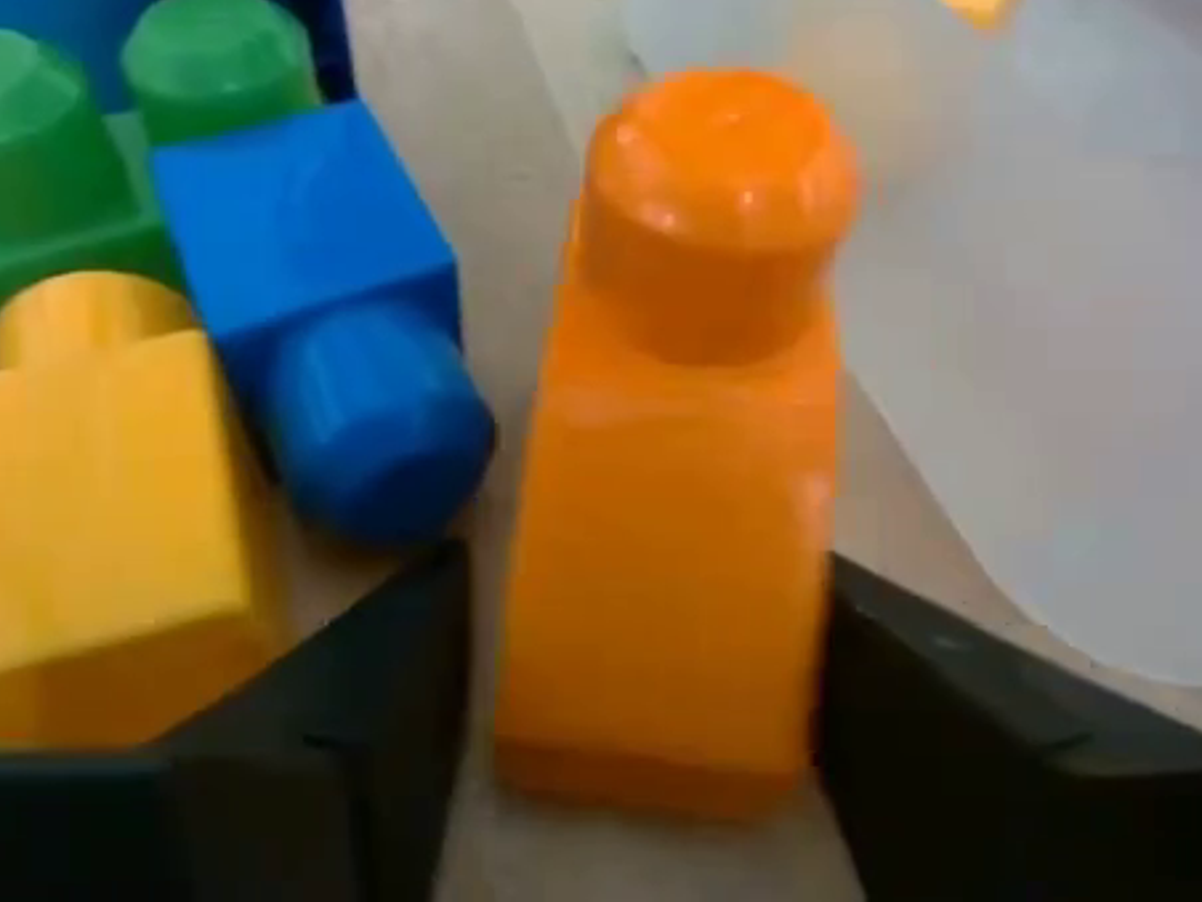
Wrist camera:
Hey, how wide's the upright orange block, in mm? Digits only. 32
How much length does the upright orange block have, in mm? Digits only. 80
